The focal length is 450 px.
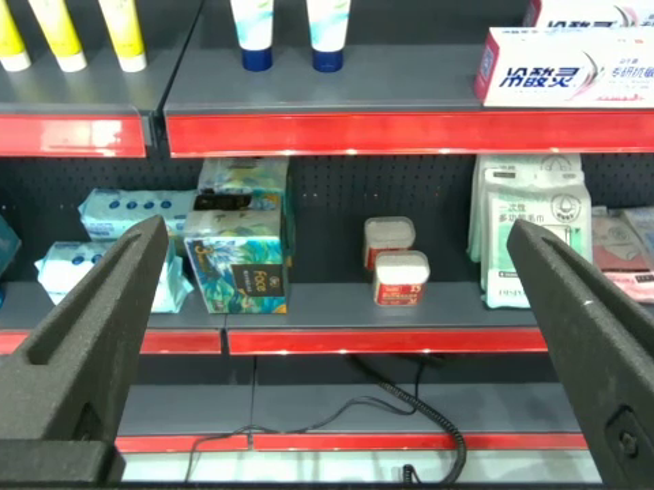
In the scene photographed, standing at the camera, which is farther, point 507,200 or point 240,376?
point 240,376

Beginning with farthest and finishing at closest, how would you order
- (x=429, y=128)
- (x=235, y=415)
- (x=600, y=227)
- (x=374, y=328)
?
1. (x=235, y=415)
2. (x=600, y=227)
3. (x=374, y=328)
4. (x=429, y=128)

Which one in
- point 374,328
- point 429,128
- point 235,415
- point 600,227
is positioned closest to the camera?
point 429,128

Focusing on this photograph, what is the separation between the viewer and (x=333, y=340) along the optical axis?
70.5 cm

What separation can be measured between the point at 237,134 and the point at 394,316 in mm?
420

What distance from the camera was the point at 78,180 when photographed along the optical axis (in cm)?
77.6

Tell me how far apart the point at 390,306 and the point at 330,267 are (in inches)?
5.07

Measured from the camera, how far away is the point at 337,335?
0.702 meters

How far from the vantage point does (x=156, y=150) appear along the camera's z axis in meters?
0.432

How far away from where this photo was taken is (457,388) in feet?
3.377

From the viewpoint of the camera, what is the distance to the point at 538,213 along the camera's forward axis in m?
0.749

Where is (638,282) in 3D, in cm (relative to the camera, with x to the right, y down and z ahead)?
(52.1, 6.3, 76.2)

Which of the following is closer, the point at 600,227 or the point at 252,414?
the point at 600,227

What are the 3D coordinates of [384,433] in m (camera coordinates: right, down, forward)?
(0.125, 0.407, 0.957)

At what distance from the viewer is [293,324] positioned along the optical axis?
705 millimetres

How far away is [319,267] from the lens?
791 millimetres

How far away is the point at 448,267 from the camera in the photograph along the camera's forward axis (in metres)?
0.809

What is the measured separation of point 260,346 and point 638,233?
2.293 feet

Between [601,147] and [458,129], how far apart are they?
146 millimetres

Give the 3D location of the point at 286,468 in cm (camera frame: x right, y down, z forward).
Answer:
(-9.0, 50.2, 98.2)

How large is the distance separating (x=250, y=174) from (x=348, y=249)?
9.58 inches

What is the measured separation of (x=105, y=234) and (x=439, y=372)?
2.549ft

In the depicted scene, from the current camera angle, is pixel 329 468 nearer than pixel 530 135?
No
